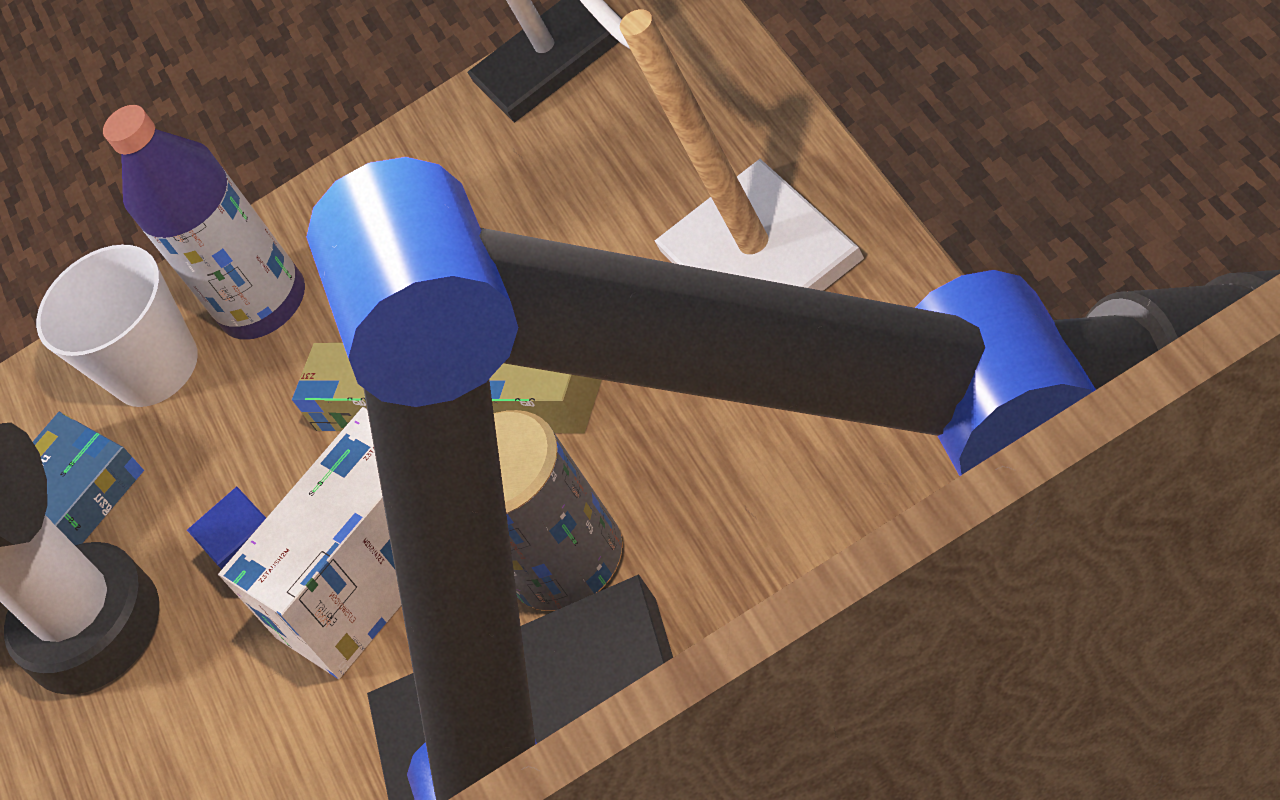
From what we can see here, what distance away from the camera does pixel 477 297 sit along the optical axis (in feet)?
3.375

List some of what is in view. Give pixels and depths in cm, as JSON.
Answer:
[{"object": "cup", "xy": [107, 311], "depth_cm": 185.0}, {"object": "bottle", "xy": [204, 227], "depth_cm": 175.2}]

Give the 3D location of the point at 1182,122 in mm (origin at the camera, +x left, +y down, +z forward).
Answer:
(-516, -264, 2573)

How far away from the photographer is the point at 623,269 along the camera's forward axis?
3.525 ft

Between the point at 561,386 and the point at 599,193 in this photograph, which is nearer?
the point at 561,386

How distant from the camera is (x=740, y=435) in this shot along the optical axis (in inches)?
64.11

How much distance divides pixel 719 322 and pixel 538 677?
1.659ft

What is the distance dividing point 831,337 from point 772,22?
5.918 feet

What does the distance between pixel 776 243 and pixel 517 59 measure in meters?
0.291

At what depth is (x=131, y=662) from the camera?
1.695 m

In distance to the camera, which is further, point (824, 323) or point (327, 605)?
point (327, 605)

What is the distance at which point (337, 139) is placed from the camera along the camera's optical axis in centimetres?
301.1

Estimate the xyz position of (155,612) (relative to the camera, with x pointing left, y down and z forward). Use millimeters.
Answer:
(306, 134, 1710)

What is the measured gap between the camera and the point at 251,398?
1.802 metres

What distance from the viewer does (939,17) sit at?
277.5cm

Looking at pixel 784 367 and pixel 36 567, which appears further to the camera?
pixel 36 567

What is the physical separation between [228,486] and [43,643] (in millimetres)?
159

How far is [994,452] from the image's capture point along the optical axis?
3.691 feet
